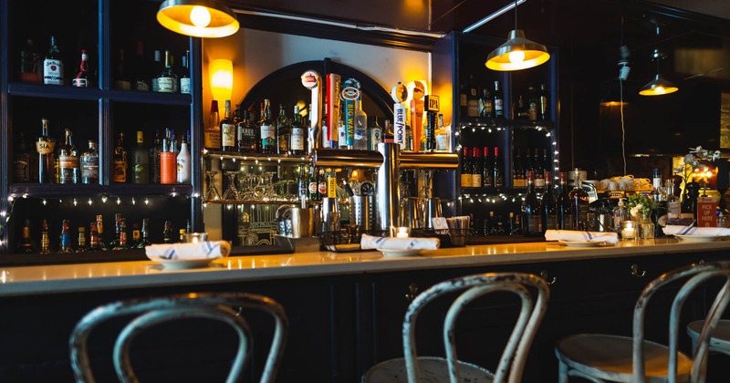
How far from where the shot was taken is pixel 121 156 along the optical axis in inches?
112

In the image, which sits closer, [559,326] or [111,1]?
[559,326]

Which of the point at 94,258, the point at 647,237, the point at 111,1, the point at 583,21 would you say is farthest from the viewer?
the point at 583,21

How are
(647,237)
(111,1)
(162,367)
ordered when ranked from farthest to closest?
(111,1)
(647,237)
(162,367)

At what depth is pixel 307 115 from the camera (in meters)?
3.49

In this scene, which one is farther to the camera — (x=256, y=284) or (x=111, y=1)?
(x=111, y=1)

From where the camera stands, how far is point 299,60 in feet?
11.6

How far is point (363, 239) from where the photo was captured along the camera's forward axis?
1.63 meters

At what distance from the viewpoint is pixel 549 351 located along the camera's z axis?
1.75 metres

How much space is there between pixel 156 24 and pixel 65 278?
7.72 feet

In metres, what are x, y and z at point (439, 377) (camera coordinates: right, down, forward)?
(0.20, 0.50, 1.27)

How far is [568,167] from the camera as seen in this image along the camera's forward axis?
425 centimetres

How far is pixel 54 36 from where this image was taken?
109 inches

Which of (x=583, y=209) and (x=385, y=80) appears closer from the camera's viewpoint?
(x=583, y=209)

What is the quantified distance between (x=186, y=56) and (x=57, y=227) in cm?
129

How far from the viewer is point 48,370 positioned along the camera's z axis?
3.81 ft

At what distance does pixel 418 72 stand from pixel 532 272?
2.62 m

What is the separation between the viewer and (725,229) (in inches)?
81.7

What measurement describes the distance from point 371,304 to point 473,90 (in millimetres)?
2744

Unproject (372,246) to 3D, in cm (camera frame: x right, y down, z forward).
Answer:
(3, 18, 157)

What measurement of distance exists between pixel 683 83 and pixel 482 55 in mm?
2431

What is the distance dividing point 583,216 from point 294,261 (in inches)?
70.8

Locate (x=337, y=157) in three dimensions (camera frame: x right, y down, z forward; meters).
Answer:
(-0.11, -0.13, 1.81)
